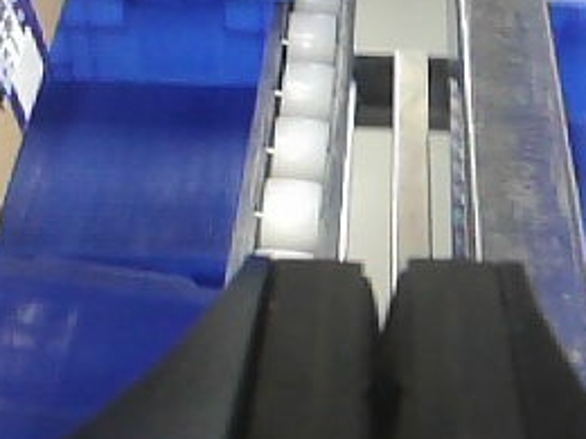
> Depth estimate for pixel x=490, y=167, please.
~40.5 cm
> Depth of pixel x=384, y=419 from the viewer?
~9.5 cm
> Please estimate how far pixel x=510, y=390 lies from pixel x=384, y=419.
~1.1 cm
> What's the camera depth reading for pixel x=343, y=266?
~11.7 cm
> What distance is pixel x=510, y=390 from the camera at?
~9.5 cm
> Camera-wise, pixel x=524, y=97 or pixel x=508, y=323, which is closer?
Pixel x=508, y=323
